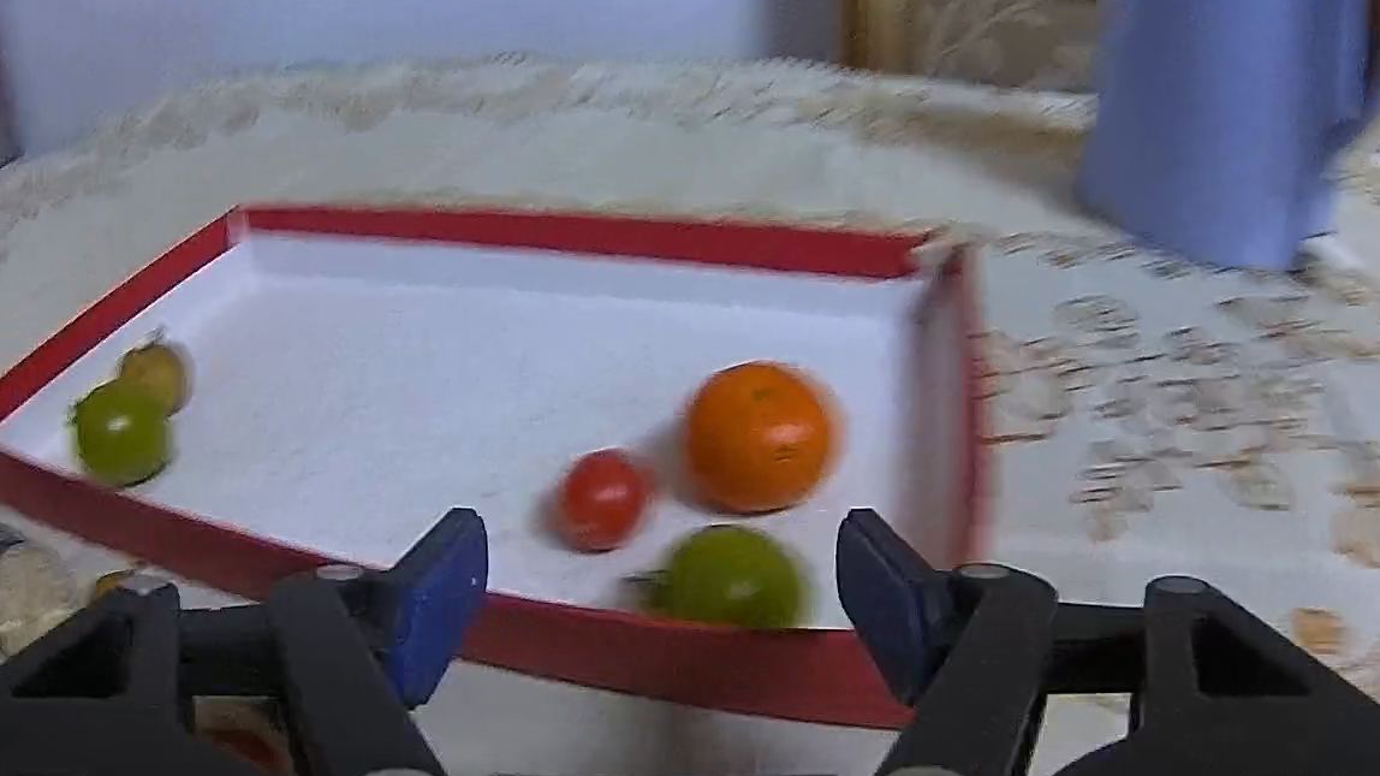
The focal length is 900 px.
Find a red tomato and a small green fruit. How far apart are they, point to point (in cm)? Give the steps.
Red tomato: at (602, 501), depth ≈ 23.5 cm
Small green fruit: at (735, 576), depth ≈ 19.3 cm
Gap in the image plane ≈ 3.3 cm
Depth gap = 23.5 - 19.3 = 4.2 cm
Total distance = √(gap in the image plane² + depth gap²) = √(3.3² + 4.2²) = 5.3 cm
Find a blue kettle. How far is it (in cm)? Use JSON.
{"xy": [1263, 29], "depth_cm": 32.8}
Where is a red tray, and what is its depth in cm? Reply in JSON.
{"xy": [109, 510], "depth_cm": 21.9}
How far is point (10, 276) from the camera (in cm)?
43.3
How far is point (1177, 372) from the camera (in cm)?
30.4
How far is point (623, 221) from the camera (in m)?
0.353
